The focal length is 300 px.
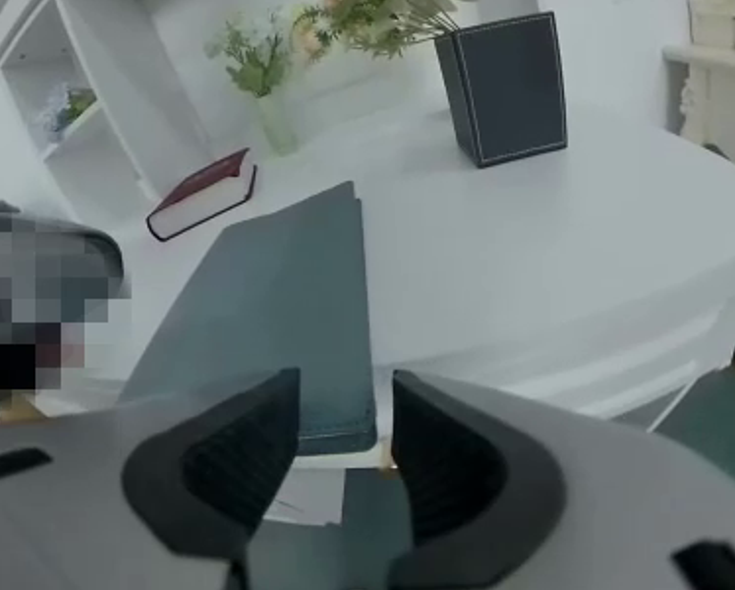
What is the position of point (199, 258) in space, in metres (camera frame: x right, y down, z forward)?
(-0.187, -0.035, 0.302)

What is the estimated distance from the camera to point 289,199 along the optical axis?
340 millimetres

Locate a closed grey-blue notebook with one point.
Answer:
(282,303)

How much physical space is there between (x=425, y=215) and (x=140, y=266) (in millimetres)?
381

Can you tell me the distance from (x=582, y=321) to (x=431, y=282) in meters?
0.083

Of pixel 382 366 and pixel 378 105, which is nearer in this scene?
pixel 382 366

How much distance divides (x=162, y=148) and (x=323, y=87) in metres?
0.367

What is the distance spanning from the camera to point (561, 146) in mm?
223

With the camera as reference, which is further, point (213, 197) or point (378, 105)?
point (378, 105)

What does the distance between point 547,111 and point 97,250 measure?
309mm

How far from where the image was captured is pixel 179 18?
1.315ft

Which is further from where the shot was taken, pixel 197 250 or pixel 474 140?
pixel 197 250

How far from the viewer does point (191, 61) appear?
47.4 centimetres

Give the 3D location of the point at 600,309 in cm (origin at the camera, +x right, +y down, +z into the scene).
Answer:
(11.0, 1.2, 12.5)

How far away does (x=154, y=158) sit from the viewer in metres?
0.449

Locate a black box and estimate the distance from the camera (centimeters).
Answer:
(504,89), 19.3 centimeters

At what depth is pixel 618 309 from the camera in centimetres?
12.1

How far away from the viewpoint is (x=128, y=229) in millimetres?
545

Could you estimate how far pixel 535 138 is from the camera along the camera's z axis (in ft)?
0.722
